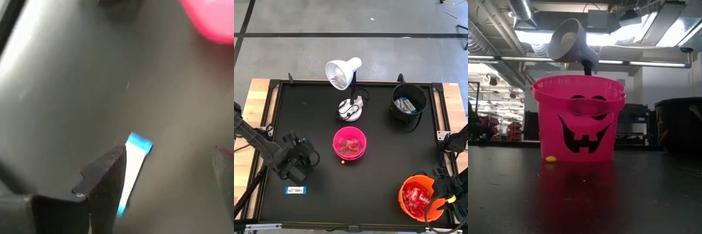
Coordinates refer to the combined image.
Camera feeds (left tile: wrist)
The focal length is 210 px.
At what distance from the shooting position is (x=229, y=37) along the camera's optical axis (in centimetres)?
19.5

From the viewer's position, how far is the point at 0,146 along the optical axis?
1.300 ft

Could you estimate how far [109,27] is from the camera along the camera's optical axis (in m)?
0.326

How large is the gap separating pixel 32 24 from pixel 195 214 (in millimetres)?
407

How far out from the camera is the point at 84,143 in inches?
12.48

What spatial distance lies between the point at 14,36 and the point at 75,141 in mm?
249

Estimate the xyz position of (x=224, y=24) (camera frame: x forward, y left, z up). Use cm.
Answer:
(18.2, -9.8, 8.5)

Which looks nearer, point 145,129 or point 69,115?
point 145,129

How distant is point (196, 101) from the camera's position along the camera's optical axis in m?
0.250

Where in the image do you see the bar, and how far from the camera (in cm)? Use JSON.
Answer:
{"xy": [134, 159], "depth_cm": 27.1}

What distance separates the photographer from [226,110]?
9.14 inches

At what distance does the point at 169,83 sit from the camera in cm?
26.9

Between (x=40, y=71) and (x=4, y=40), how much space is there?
0.408 ft

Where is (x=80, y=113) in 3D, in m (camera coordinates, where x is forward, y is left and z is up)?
(0.327, 0.053, 0.005)

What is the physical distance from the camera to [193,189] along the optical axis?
237 millimetres

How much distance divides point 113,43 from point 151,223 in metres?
0.254

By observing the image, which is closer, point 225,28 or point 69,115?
point 225,28

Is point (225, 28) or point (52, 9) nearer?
point (225, 28)
